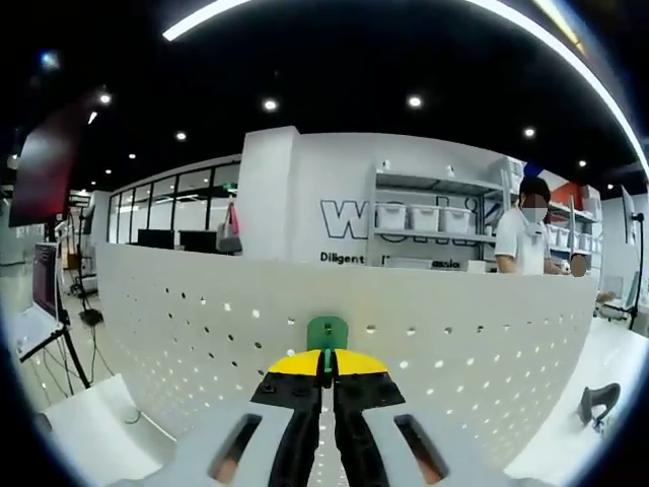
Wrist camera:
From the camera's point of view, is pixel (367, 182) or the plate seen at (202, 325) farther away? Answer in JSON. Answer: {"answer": "pixel (367, 182)"}
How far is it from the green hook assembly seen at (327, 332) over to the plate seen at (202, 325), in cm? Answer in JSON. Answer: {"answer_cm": 10.8}
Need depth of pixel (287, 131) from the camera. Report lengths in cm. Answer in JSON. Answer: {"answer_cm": 236.0}
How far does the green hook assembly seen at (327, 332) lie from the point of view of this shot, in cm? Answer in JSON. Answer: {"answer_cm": 12.4}
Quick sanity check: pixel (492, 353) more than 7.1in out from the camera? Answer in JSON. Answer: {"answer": false}
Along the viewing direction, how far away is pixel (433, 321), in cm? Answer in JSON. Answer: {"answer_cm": 11.7}
